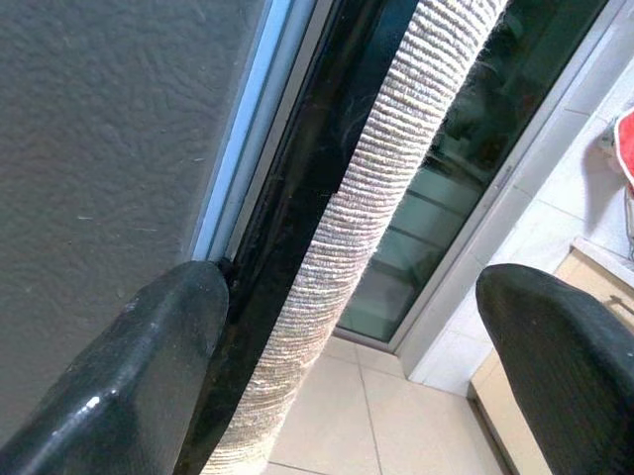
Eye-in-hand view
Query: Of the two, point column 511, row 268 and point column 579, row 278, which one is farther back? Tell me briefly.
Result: Point column 579, row 278 is deeper.
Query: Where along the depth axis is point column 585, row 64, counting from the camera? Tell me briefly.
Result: I'd say 97.6 centimeters.
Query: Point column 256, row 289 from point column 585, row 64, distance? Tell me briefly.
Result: Close to 118.9 centimeters.
